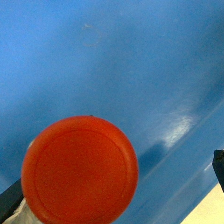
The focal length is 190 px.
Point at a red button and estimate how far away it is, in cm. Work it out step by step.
Location: (79, 168)
Edge pixels: (22, 169), (137, 169)
Size in the image = 137 - 22 = 115 px
Real size ≈ 3.6 cm
Depth = focal length · real size / size in the image = 190 · 3.6 / 115 = 5.9 cm
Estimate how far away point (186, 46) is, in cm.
14.7
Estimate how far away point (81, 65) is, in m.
0.135
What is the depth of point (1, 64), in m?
0.128
